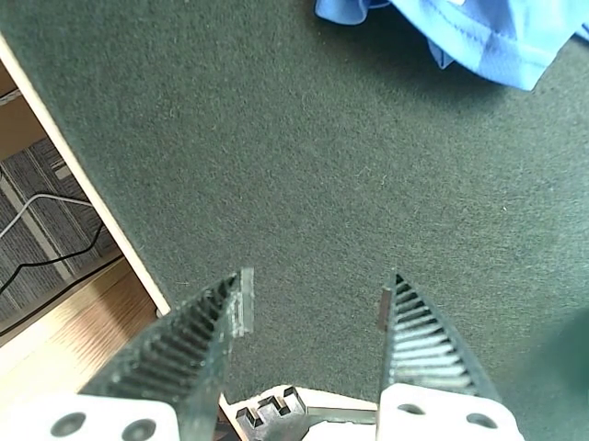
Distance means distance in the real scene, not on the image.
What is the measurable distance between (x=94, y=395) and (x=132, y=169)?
0.150 m

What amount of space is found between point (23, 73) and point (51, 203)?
2.961 feet

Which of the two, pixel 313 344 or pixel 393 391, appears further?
pixel 313 344

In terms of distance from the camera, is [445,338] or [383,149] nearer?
[445,338]

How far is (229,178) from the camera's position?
20.8 centimetres

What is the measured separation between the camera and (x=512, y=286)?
8.25 inches

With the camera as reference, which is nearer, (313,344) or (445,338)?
(445,338)

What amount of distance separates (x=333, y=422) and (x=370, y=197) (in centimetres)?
12.7

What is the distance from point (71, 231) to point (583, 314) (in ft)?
3.407

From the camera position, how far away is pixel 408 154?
0.654 feet

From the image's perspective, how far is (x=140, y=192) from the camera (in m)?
0.212

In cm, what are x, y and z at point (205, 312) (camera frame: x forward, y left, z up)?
(10.7, 2.0, -2.5)

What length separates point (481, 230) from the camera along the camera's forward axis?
20.4 centimetres

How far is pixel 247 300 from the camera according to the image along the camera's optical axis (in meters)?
0.125

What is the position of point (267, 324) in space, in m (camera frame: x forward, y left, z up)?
(0.223, 0.009, -0.059)

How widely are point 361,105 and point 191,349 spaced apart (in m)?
0.143

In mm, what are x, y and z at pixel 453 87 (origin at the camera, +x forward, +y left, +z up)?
(192, -77, 58)

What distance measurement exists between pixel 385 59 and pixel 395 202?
0.067 m

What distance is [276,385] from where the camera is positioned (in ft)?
0.757

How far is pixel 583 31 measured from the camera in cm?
18.2

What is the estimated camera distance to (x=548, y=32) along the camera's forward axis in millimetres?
164
